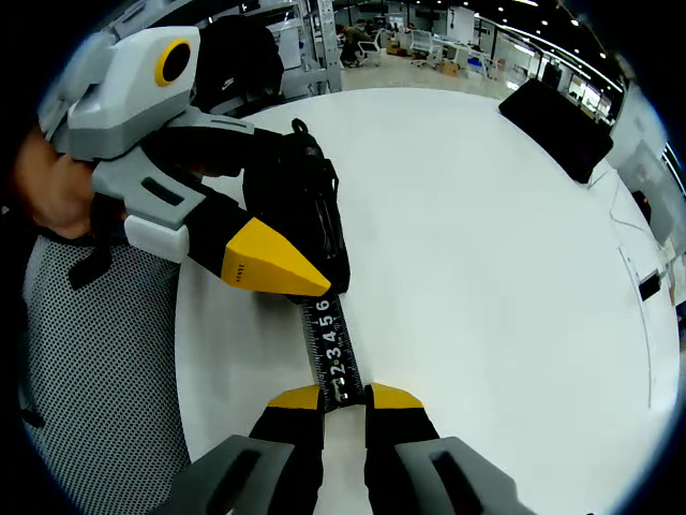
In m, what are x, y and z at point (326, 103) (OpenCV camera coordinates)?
(-0.032, -0.281, 0.301)

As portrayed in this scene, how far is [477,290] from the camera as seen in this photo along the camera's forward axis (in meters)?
0.15

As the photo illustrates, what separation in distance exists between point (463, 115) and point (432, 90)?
12.5cm

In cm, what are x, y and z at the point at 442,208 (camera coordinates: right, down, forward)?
(8.5, -5.6, 18.1)

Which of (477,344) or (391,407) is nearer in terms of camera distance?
(391,407)

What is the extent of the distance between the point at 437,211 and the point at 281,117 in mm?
295

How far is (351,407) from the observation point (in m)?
0.12

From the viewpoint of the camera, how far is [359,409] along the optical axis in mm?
120

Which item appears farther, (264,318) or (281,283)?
(264,318)

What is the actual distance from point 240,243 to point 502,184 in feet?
0.84

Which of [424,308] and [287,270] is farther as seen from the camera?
[424,308]

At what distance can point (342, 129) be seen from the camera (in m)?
0.25

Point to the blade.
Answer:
(327,346)

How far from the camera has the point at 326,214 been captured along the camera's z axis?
0.12 metres

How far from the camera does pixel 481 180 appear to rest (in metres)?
0.20

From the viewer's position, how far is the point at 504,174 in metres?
0.20

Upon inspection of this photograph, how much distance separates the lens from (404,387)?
12.4cm

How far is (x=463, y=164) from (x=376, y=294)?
18.4cm
